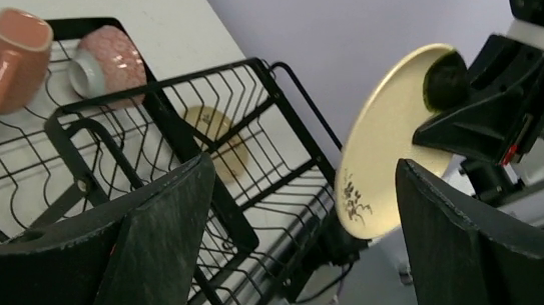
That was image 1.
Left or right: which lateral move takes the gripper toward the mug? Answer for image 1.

left

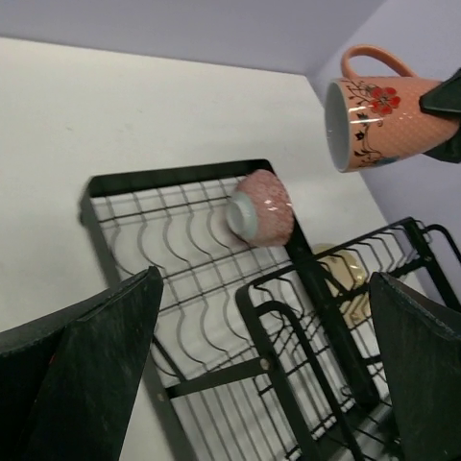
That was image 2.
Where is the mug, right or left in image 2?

right

